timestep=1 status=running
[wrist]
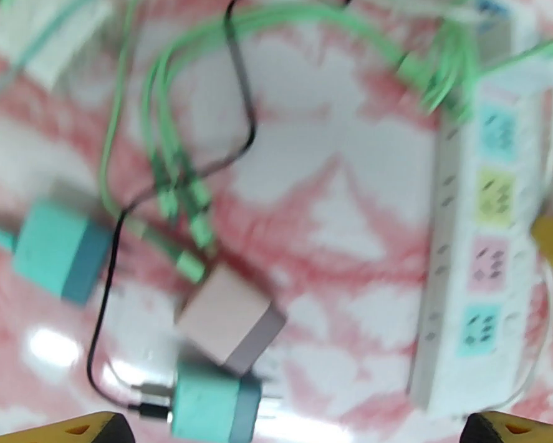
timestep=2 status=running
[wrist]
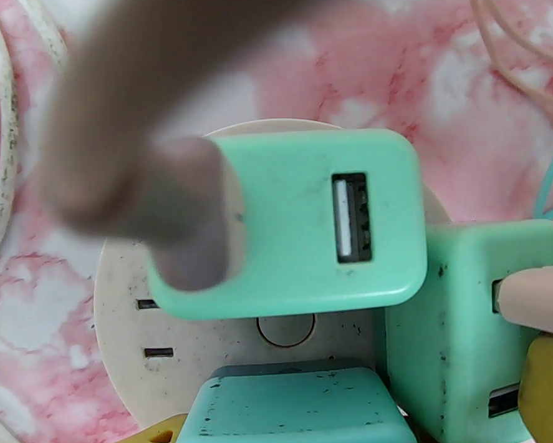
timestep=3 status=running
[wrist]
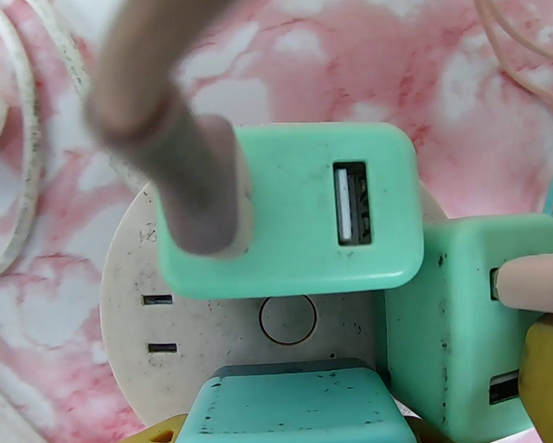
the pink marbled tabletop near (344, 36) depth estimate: 13.8 centimetres
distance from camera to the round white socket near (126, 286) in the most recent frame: 9.4 centimetres
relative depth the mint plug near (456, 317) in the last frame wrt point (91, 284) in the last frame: -7.6 centimetres
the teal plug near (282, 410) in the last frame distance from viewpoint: 6.6 centimetres
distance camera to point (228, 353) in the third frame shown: 9.3 centimetres
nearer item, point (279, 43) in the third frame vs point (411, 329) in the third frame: point (411, 329) in the third frame
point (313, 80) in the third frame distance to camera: 13.7 centimetres
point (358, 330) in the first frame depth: 24.9 centimetres
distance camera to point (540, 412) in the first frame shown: 30.4 centimetres
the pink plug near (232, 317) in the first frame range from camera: 20.2 centimetres
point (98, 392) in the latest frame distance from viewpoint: 13.6 centimetres
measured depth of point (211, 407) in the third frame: 6.9 centimetres
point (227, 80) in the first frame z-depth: 22.2 centimetres
